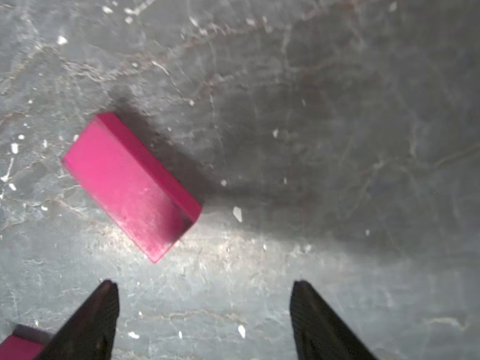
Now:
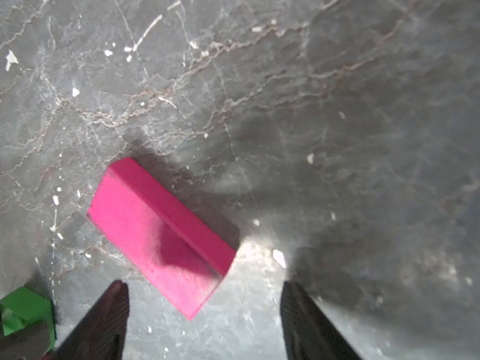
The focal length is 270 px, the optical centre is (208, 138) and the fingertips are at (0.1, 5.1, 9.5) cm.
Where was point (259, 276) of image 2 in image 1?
[217, 229]
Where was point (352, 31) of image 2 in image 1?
[320, 41]
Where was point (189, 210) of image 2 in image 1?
[165, 168]
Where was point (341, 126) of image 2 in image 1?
[302, 110]
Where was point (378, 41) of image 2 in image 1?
[336, 51]
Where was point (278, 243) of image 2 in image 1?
[239, 200]
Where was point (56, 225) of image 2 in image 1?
[9, 175]
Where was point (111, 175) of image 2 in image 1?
[99, 124]
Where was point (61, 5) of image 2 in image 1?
out of view
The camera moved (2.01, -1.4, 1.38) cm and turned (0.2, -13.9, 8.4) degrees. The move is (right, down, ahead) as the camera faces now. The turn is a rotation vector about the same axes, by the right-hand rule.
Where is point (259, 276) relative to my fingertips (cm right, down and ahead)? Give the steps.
Match in image 1: (217, 229)
Lens distortion: small
Without the rotation = (217, 229) rotated by (-0.2, 13.9, -8.4) degrees = (298, 227)
Disparity in y = 227 - 276 = -49 px
Pixels from centre = 227 - 138 = 89 px
Depth = (focal length × move down - pixels from centre × move ahead) / disparity = (270 × (-1.4) - 89 × 1.38) / (-49) = (-378 - 122.82) / (-49) = -500.82 / (-49) = 10.2 cm
Right of the camera ≈ 1.9 cm
Down from the camera ≈ 4.9 cm
From the fingertips = (right, down, depth) - fingertips = (1.9, 4.9, 10.2) - (0.1, 5.1, 9.5) = (1.8, -0.2, 0.7) cm
If I closed now, would that point be between the fingertips? maybe
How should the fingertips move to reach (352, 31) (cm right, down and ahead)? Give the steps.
Match in image 1: (320, 41)
Lens distortion: small
Without the rotation = (320, 41) rotated by (-0.2, 13.9, -8.4) degrees = (388, 6)
Disparity in x = 388 - 352 = 36 px
Pixels from centre = 388 - 208 = 180 px
Depth = (focal length × move right - pixels from centre × move ahead) / disparity = (270 × 2.01 - 180 × 1.38) / 36 = (542.7 - 248.4) / 36 = 294.3 / 36 = 8.2 cm
Right of the camera ≈ 4.4 cm
Down from the camera ≈ -3.0 cm
From the fingertips = (right, down, depth) - fingertips = (4.4, -3.0, 8.2) - (0.1, 5.1, 9.5) = (4.3, -8.1, -1.3) cm
If I closed now, would that point be between the fingertips? no
